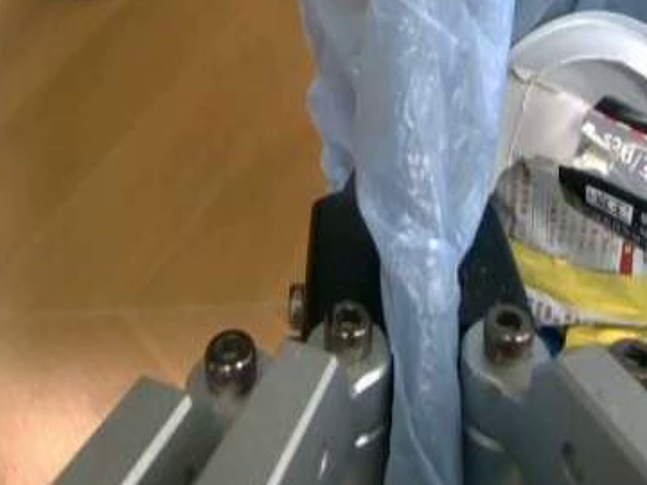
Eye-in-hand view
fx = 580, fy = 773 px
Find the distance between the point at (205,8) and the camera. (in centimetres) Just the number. 96.1
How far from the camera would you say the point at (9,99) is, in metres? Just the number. 0.873
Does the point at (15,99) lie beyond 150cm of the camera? No.
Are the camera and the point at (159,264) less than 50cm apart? No.
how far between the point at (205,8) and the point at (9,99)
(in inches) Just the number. 12.3
